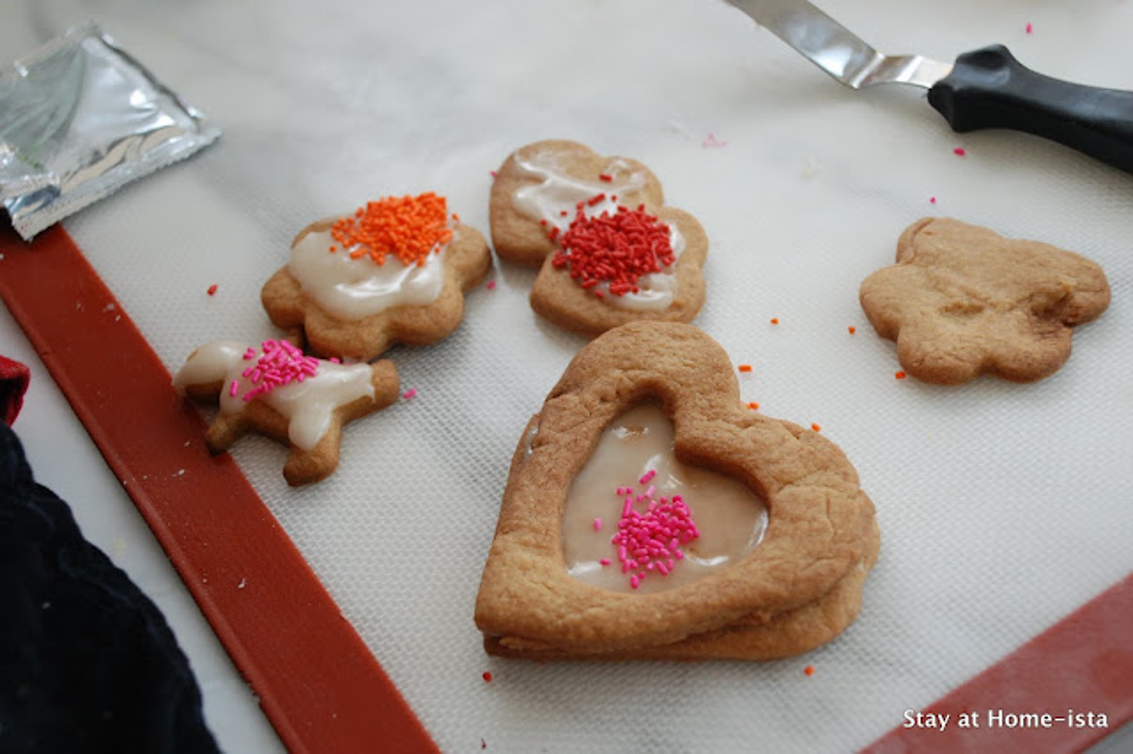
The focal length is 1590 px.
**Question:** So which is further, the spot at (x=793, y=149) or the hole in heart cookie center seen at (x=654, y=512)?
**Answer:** spot at (x=793, y=149)

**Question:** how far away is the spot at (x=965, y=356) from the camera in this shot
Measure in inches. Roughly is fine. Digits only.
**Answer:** 15

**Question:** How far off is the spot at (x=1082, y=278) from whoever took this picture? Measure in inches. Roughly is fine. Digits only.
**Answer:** 15

